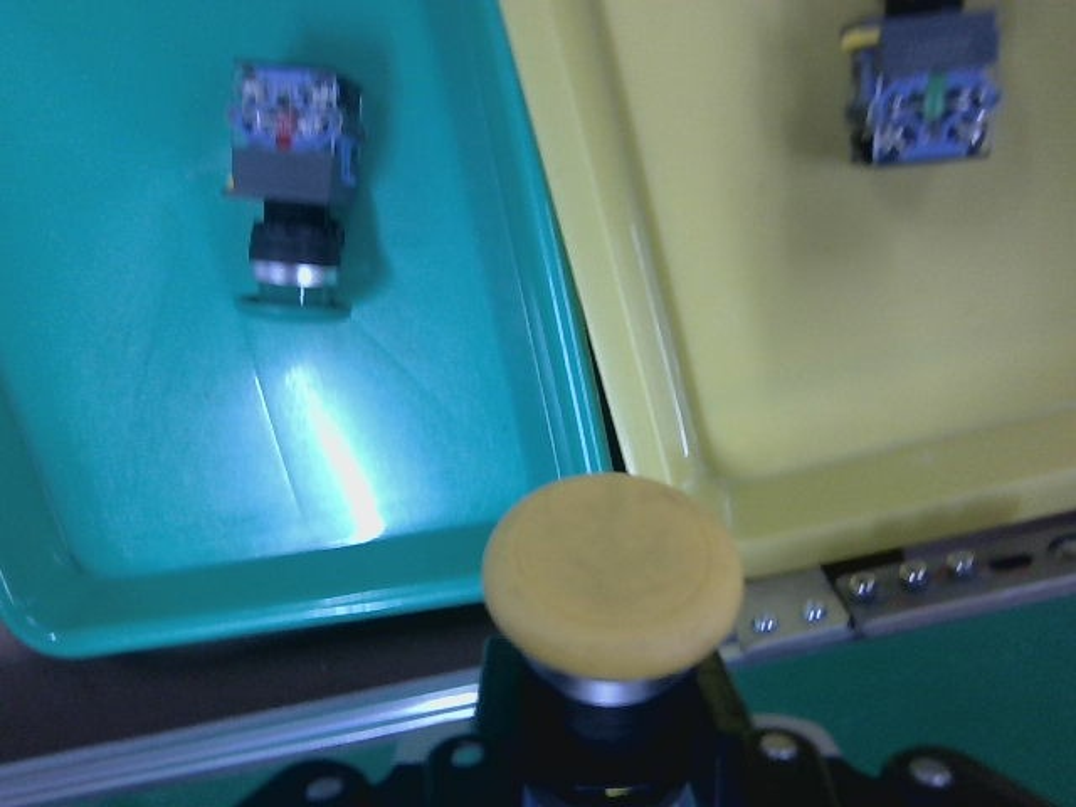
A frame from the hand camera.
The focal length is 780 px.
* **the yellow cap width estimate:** 1.6 in.
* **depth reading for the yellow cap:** 4.9 in.
